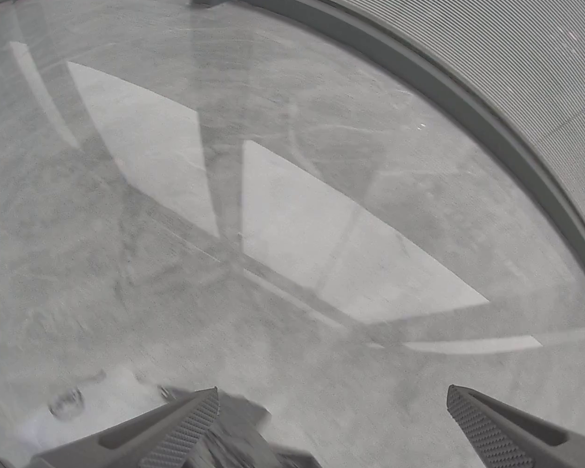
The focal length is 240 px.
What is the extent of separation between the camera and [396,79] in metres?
0.402

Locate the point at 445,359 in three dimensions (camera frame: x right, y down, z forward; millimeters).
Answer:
(169, 136, 210)

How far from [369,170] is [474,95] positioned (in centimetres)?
36.5

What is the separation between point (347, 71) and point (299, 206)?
0.291 metres

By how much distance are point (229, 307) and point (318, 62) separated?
0.394m

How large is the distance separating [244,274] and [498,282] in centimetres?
34.4

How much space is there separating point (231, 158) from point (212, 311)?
157 millimetres

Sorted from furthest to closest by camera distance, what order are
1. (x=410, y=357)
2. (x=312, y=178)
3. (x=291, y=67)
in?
1. (x=291, y=67)
2. (x=312, y=178)
3. (x=410, y=357)

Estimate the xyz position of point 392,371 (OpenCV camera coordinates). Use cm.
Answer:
(9.6, 13.3, 19.7)

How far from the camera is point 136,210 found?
0.219 m

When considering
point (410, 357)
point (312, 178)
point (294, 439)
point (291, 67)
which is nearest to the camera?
point (294, 439)

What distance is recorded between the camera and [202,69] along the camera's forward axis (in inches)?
11.96

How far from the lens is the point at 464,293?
0.247 meters

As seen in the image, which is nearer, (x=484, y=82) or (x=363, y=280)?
(x=363, y=280)

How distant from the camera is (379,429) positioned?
17.2 cm

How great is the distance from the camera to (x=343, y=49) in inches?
15.92

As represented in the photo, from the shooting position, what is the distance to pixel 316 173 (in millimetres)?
268

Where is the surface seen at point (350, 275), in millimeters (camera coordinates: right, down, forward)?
(57, 41, 230)

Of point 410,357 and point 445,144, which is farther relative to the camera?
point 445,144

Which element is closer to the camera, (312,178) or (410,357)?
(410,357)

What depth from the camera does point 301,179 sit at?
0.262 m

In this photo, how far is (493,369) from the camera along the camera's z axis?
213mm

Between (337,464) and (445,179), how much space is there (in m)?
0.386
